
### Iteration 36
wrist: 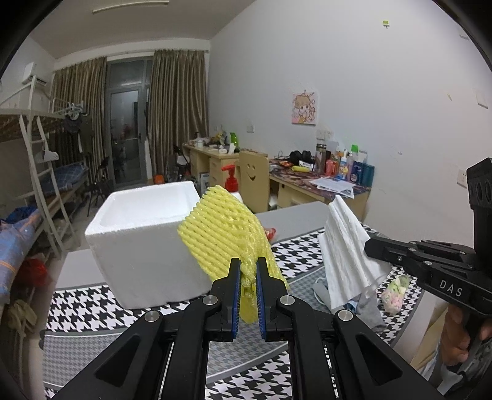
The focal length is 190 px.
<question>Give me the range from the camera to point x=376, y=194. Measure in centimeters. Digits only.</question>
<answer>107.8</answer>
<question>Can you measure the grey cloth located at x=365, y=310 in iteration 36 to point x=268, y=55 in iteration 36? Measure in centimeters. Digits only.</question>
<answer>240.0</answer>
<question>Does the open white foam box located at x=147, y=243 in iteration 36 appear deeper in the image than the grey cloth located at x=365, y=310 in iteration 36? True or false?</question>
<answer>False</answer>

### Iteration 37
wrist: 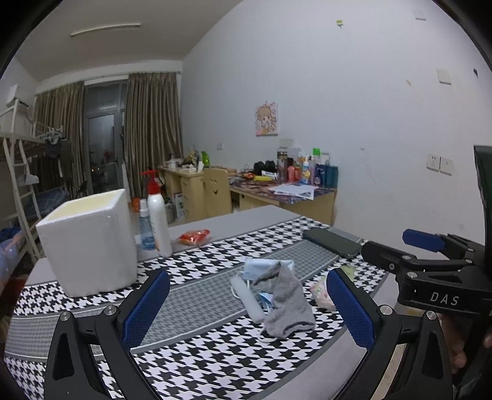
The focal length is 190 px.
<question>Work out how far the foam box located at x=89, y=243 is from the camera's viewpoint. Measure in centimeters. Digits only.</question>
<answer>23.1</answer>
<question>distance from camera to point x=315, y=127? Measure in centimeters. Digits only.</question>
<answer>120.6</answer>
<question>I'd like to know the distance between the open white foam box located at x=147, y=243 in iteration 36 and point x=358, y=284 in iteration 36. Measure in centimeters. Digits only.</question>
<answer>24.9</answer>

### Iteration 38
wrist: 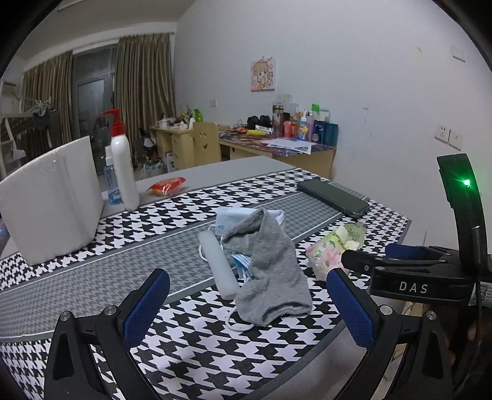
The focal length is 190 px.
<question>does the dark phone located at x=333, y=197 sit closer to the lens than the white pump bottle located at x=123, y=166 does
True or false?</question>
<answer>False</answer>
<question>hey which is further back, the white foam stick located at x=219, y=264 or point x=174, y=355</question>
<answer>white foam stick located at x=219, y=264</answer>
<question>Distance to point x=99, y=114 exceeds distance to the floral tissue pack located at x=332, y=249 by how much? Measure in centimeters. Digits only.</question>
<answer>217.2</answer>

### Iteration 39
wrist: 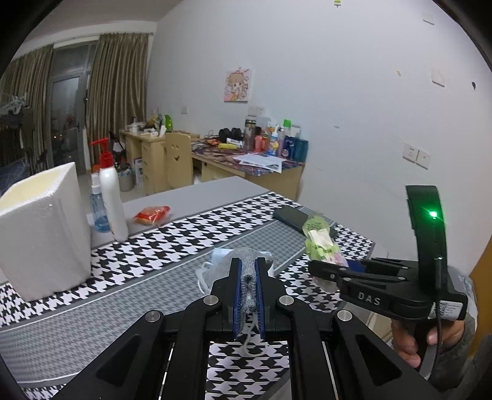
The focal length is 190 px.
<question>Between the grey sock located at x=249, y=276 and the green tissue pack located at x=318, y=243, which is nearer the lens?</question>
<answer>grey sock</answer>
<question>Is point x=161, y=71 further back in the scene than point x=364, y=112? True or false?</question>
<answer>True</answer>
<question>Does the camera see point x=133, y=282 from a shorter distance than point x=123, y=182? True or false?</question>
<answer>True</answer>
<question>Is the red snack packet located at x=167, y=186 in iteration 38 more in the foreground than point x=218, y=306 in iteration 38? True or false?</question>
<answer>False</answer>
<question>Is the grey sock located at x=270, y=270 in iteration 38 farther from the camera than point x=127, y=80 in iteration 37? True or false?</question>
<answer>False</answer>
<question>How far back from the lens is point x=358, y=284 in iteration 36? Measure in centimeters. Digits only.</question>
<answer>15.4</answer>
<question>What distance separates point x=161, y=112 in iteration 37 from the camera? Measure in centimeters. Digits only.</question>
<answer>314.0</answer>
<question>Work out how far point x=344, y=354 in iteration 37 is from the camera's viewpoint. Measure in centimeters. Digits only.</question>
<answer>17.2</answer>
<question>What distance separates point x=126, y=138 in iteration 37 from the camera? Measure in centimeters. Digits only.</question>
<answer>288.0</answer>
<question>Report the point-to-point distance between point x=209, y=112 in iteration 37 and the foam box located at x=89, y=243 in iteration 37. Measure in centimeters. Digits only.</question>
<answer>267.0</answer>
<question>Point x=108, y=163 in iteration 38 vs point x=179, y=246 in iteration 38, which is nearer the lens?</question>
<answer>point x=179, y=246 in iteration 38</answer>
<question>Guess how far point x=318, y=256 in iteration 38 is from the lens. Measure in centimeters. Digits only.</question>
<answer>19.4</answer>
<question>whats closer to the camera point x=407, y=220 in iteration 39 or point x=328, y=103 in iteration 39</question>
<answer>point x=407, y=220 in iteration 39</answer>
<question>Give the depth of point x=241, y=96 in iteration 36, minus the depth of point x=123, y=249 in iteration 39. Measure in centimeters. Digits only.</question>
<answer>196.3</answer>
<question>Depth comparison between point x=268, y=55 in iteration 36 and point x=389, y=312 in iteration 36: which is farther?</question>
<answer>point x=268, y=55 in iteration 36</answer>
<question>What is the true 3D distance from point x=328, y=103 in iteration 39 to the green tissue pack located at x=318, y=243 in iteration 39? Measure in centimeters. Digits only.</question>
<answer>110.9</answer>
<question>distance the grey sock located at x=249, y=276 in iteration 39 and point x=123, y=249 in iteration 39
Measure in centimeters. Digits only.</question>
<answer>30.4</answer>
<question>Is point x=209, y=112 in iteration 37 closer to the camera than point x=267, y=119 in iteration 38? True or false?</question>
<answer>False</answer>
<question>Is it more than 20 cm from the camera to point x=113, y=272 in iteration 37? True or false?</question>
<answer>True</answer>
